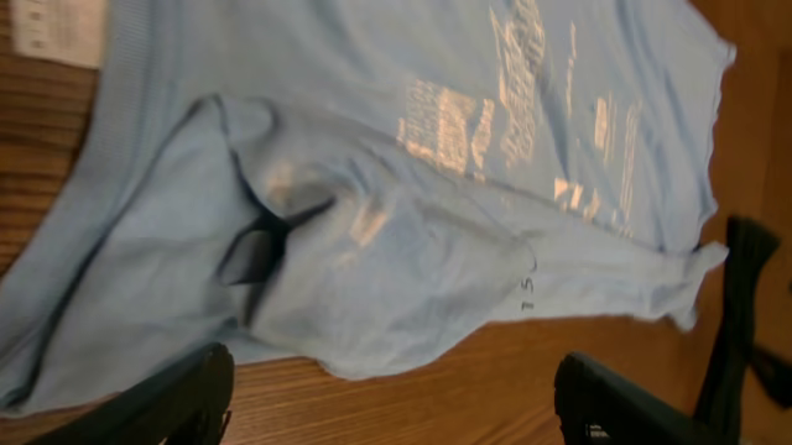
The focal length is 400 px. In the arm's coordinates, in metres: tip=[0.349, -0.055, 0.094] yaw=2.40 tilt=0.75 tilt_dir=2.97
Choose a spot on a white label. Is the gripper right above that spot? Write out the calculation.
White label: pixel (58, 25)
Where the gripper would land: (249, 283)
Error right in the picture ≈ -0.062 m
Error up in the picture ≈ 0.095 m
Picture right, in the arm's axes = (cos(yaw), sin(yaw)) = (cos(2.40), sin(2.40)) = (-0.737, 0.675)
Picture up, in the arm's axes = (-sin(yaw), cos(yaw)) = (-0.675, -0.737)
Move = error right · picture right + error up · picture up = -0.062 · (-0.737, 0.675) + 0.095 · (-0.675, -0.737) = (-0.018, -0.112) m
Goal = tip + move = (0.349, -0.055) + (-0.018, -0.112) = (0.331, -0.167) m
Distance to move = √((-0.018)² + (-0.112)²) = 0.113 m
Lined up (within 0.02 m)? 0.113 ≥ 0.02, so no
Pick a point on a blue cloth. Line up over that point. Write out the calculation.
Blue cloth: pixel (485, 129)
Where the gripper would land: (249, 283)
Error right in the picture ≈ 0.155 m
Error up in the picture ≈ 0.082 m
Picture right, in the arm's axes = (cos(yaw), sin(yaw)) = (cos(2.40), sin(2.40)) = (-0.737, 0.675)
Picture up, in the arm's axes = (-sin(yaw), cos(yaw)) = (-0.675, -0.737)
Move = error right · picture right + error up · picture up = 0.155 · (-0.737, 0.675) + 0.082 · (-0.675, -0.737) = (-0.170, 0.044) m
Goal = tip + move = (0.349, -0.055) + (-0.170, 0.044) = (0.179, -0.011) m
Distance to move = √((-0.170)² + 0.044²) = 0.176 m
Lined up already (within 0.02 m)? 0.176 ≥ 0.02, so no
